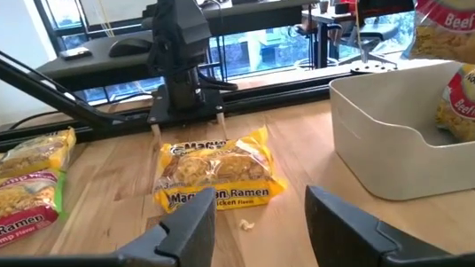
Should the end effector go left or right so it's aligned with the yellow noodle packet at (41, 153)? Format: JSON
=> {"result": "left"}
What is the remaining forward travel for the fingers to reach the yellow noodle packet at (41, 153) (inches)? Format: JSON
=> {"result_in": 9.7}
